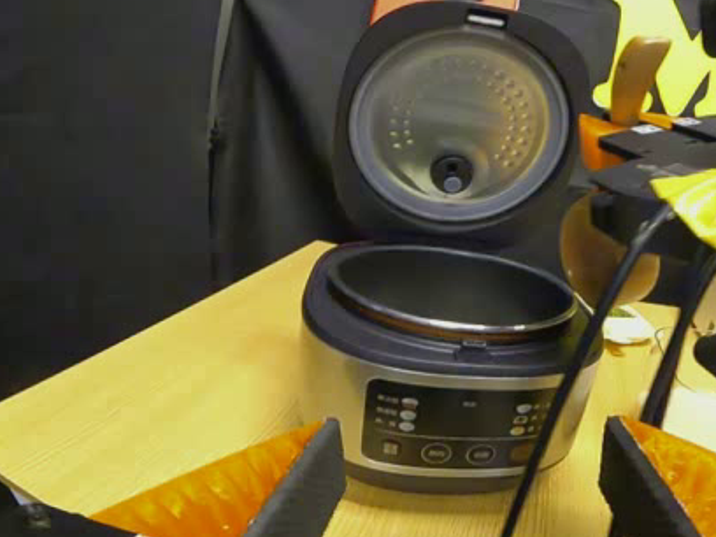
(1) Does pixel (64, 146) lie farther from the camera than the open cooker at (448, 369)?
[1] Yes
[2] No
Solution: 1
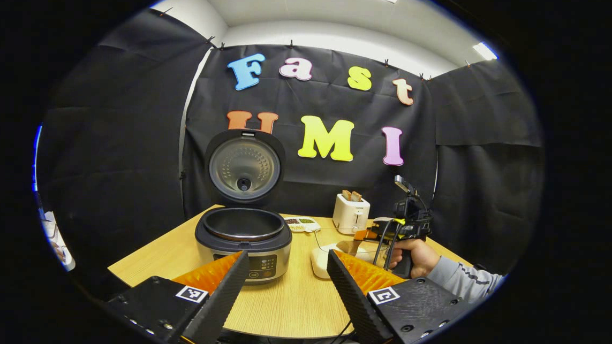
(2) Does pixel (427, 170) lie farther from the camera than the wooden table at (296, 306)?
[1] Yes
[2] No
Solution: 1
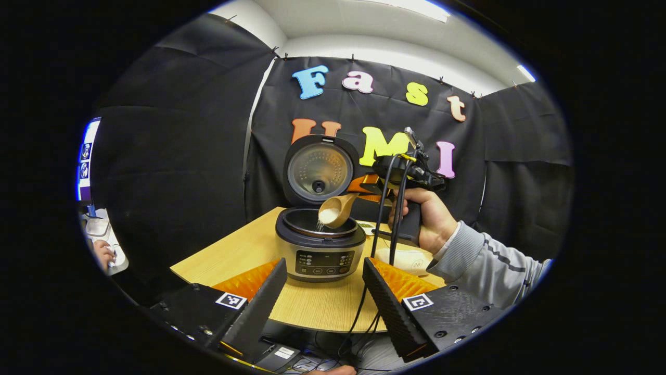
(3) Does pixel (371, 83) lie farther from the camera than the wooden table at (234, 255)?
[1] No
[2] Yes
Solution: 2
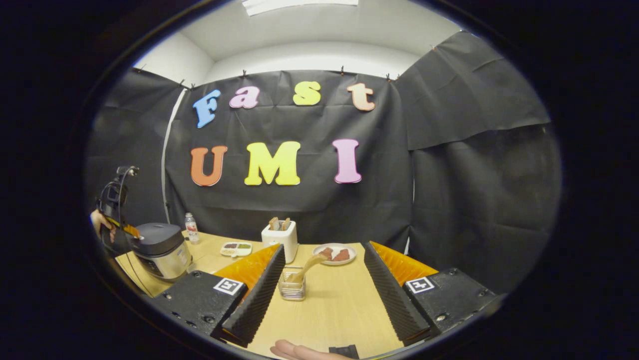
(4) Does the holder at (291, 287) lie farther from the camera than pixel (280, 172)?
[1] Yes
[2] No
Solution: 2
